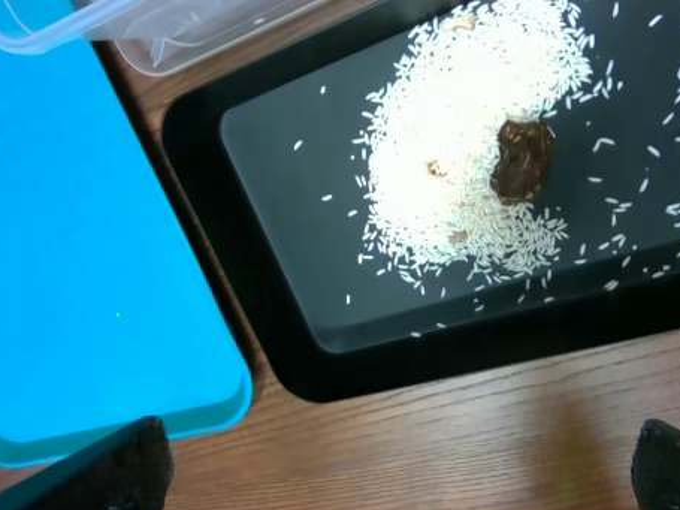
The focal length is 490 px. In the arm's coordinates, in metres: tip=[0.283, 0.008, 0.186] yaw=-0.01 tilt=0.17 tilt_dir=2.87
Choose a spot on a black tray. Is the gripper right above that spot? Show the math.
Black tray: pixel (341, 356)
Spot straight below the gripper: (457, 206)
Error right in the picture: about -0.071 m
Error up in the picture: about -0.108 m
Picture right, in the arm's axes = (cos(yaw), sin(yaw)) = (cos(-0.01), sin(-0.01)) = (1.000, -0.010)
Picture up, in the arm's axes = (-sin(yaw), cos(yaw)) = (0.010, 1.000)
Move = error right * picture right + error up * picture up = -0.071 * (1.000, -0.010) + (-0.108) * (0.010, 1.000) = (-0.072, -0.107) m
New position = tip + move = (0.283, 0.008) + (-0.072, -0.107) = (0.211, -0.099) m
Length of the move = sqrt((-0.072)^2 + (-0.107)^2) = 0.129 m
Lined up (within 0.02 m)? 0.129 >= 0.02, so no
